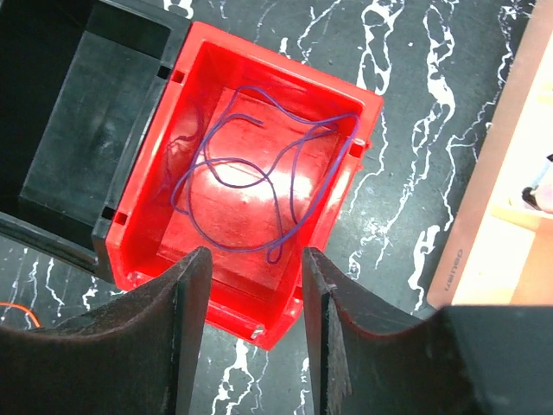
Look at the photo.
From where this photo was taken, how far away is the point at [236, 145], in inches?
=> 11
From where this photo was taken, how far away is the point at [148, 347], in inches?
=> 3
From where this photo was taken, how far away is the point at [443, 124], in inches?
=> 11
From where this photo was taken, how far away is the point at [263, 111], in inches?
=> 11
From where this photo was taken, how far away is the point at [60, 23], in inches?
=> 11
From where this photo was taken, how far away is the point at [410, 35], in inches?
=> 12
